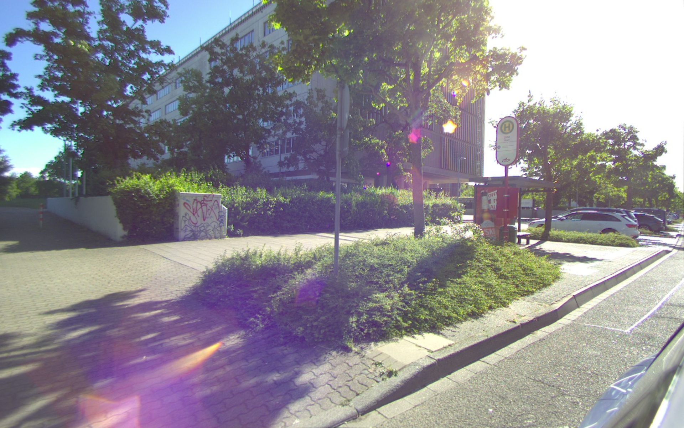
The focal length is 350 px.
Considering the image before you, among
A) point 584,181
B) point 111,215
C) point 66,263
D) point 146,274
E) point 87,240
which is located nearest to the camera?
point 146,274

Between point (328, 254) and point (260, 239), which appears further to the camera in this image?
point (260, 239)

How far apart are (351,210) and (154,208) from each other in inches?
362

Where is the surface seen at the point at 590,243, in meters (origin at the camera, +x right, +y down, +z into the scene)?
(9.81, 1.25, 13.72)

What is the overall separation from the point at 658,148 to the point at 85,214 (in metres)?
32.0

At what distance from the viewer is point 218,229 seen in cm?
1219

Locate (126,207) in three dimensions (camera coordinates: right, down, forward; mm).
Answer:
(-6335, -63, 10611)

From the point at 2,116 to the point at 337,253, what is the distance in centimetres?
1749

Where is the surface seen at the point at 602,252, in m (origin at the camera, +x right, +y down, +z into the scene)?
(8.52, 1.31, 11.38)

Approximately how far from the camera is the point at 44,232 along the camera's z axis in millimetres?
11879

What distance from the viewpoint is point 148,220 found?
36.4 feet

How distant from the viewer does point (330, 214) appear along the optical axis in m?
16.4

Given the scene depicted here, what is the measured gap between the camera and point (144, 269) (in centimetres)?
691

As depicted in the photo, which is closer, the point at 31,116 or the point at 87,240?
the point at 87,240

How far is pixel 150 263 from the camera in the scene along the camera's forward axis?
7.55 m

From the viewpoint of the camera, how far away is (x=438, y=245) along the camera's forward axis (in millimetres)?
6078

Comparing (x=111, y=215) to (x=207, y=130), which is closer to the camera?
(x=111, y=215)

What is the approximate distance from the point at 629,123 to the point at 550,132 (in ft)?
40.9

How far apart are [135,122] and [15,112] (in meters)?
4.70

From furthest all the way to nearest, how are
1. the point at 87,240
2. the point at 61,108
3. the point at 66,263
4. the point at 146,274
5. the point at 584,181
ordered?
the point at 584,181
the point at 61,108
the point at 87,240
the point at 66,263
the point at 146,274

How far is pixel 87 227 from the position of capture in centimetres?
1323

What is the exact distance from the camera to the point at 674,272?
8858 millimetres

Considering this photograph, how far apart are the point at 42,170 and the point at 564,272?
4168 centimetres
